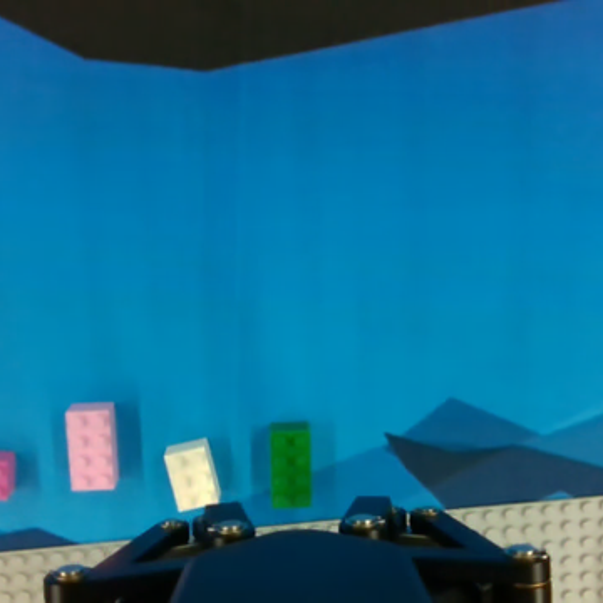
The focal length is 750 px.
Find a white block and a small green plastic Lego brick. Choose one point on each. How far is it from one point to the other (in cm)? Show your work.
White block: pixel (188, 458), depth ≈ 29.3 cm
Small green plastic Lego brick: pixel (288, 434), depth ≈ 29.3 cm
Gap across the image ≈ 4.0 cm
Depth gap = 29.3 − 29.3 = 0.0 cm
Total distance = √(gap across the image² + depth gap²) = √(4.0² + 0.0²) = 4.0 cm
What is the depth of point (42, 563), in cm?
30.8
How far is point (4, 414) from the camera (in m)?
0.296
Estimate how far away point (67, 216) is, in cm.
28.2
